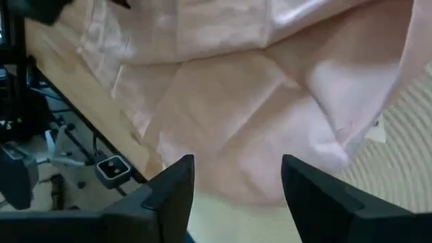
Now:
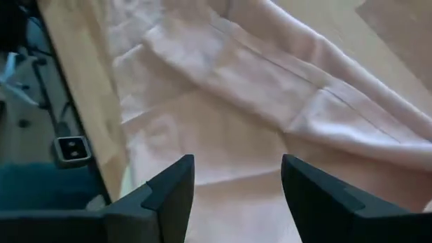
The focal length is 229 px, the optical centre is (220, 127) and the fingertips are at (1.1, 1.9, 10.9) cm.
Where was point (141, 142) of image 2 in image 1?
[164, 142]
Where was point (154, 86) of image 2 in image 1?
[150, 90]
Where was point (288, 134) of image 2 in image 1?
[268, 47]
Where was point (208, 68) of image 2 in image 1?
[175, 42]
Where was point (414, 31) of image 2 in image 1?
out of view
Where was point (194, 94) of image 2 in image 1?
[181, 71]
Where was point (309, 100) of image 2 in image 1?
[267, 4]
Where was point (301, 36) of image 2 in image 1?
out of view
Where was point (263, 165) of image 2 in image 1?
[265, 89]
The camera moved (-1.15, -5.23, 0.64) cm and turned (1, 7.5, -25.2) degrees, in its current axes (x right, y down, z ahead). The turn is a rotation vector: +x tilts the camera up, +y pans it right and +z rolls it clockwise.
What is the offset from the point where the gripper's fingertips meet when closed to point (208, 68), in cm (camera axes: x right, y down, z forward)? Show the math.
Same point in image 1: (175, 42)
Lens distortion: small
With the camera's turn undone = (175, 42) rotated by (-1, -7.5, 25.2) degrees = (185, 27)
Shift in y = 27 - 68 = -41 px
Pixels from centre = 27 - 127 = -100 px
Depth = (focal length × move down - pixels from centre × move ahead) / shift = (229 × (-5.23) - (-100) × 0.64) / (-41) = (-1197.67 - (-64)) / (-41) = -1133.67 / (-41) = 27.7 cm
Right of the camera = (x - centre x) × depth / focal length = (208 - 220) × 27.7 / 229 = -1.5 cm
Down from the camera = (y - centre y) × depth / focal length = (68 - 127) × 27.7 / 229 = -7.1 cm
Offset = (right, down, depth) - fingertips = (-1.5, -7.1, 27.7) - (1.1, 1.9, 10.9) = (-2.6, -9.0, 16.8) cm
Between the fingers? no
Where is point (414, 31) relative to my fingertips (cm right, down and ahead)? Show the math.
Same point in image 1: out of view, so can't triangulate
Estimated depth ≈ 18.3 cm
Right of the camera ≈ 15.8 cm
Down from the camera ≈ -7.7 cm
Offset = (right, down, depth) - fingertips = (15.8, -7.7, 18.3) - (1.1, 1.9, 10.9) = (14.7, -9.6, 7.4) cm
Between the fingers? no
